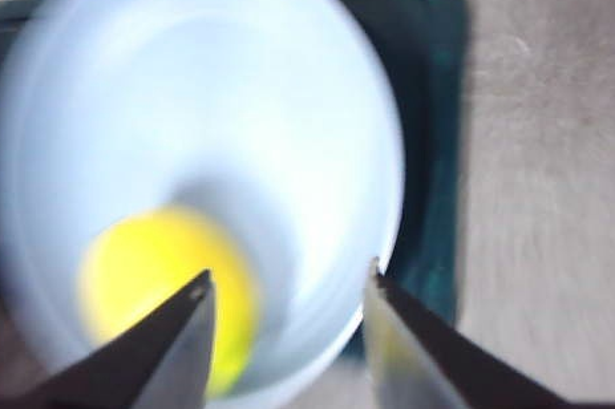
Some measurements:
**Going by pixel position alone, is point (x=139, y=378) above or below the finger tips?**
In the photo, point (x=139, y=378) is below the finger tips.

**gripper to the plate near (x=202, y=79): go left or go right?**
To grasp the plate near (x=202, y=79), the jaws have to slide left.

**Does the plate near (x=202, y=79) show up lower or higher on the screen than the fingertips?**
The plate near (x=202, y=79) is higher in the frame.

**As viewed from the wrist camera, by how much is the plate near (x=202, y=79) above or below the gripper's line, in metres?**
In the tool frame, the up-or-down offset from the tool line to the plate near (x=202, y=79) is 0.014m up.

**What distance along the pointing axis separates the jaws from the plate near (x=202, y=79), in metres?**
The axial distance from the jaws to the plate near (x=202, y=79) is 0.155m.

